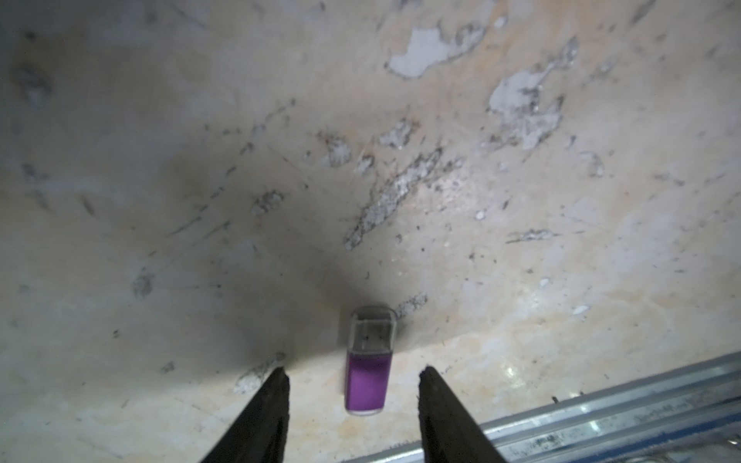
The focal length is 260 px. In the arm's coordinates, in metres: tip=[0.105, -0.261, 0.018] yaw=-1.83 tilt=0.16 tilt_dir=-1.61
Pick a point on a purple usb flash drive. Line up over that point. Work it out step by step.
Purple usb flash drive: pixel (374, 319)
Spot straight below the gripper: (362, 369)
Gap right in the picture ≈ 0.005 m
Gap up in the picture ≈ 0.020 m
Picture right, in the arm's axes = (cos(yaw), sin(yaw)) = (cos(-1.83), sin(-1.83)) = (-0.256, -0.967)
Picture up, in the arm's axes = (-sin(yaw), cos(yaw)) = (0.967, -0.256)
Move = gap right × picture right + gap up × picture up = 0.005 × (-0.256, -0.967) + 0.020 × (0.967, -0.256) = (0.018, -0.010) m
New position = tip + move = (0.105, -0.261) + (0.018, -0.010) = (0.123, -0.271) m
Length of the move = √(0.018² + (-0.010)²) = 0.021 m
Lined up before moving (within 0.02 m)? 0.021 ≥ 0.02, so no
